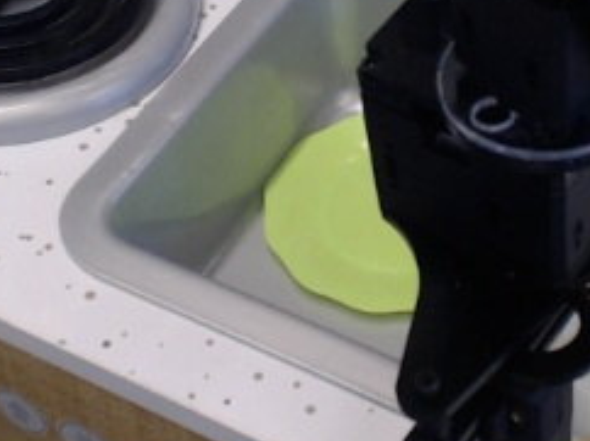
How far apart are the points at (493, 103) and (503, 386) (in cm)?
6.3
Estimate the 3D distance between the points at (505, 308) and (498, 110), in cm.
4.7
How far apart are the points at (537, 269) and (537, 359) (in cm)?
2.3
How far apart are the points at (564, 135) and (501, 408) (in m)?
0.070
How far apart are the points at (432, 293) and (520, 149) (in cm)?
4.9
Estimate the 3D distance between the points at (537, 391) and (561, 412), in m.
0.016
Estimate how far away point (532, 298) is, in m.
0.294
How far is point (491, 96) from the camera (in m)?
0.270
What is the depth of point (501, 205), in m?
0.286
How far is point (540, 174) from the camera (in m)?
0.270
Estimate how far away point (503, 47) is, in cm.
25.7
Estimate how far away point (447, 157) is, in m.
0.286
